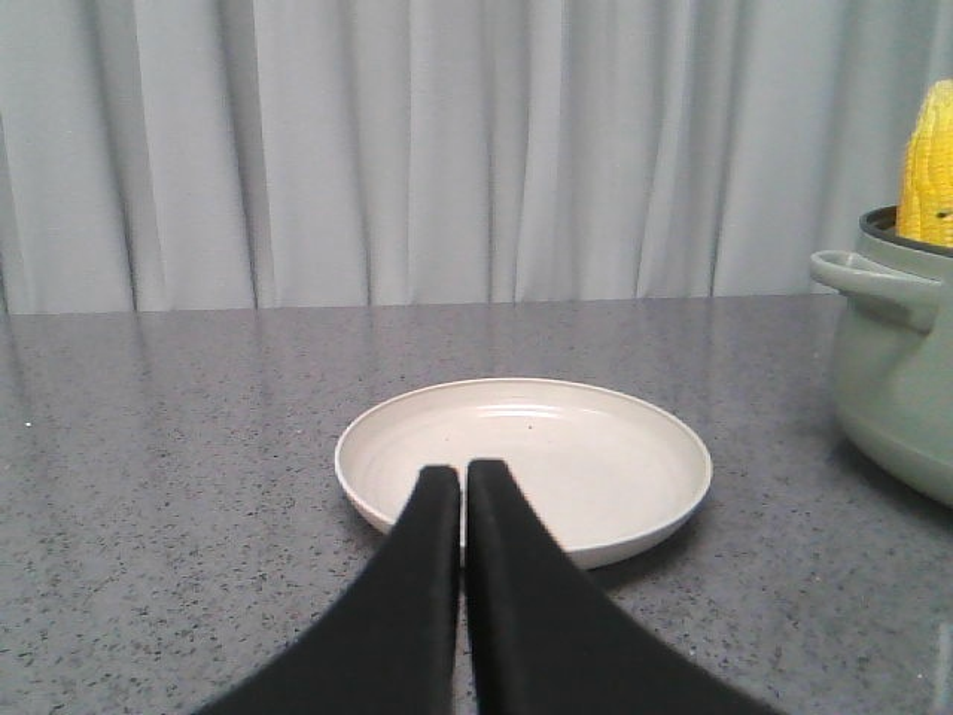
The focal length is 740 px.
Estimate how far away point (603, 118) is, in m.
0.753
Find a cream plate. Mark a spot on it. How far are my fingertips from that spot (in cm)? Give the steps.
Where the fingertips would meet: pixel (460, 513), depth ≈ 12.0 cm
Cream plate: pixel (596, 462), depth ≈ 42.4 cm
Ahead = object depth - fingertip depth = 42.4 - 12.0 = 30.4 cm
Right of the fingertips ≈ 7.8 cm
Down from the fingertips ≈ 4.7 cm
Total distance = √(ahead² + right² + down²) = √(30.4² + 7.8² + 4.7²) = 31.7 cm
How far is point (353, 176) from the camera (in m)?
0.753
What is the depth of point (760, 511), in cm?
38.6
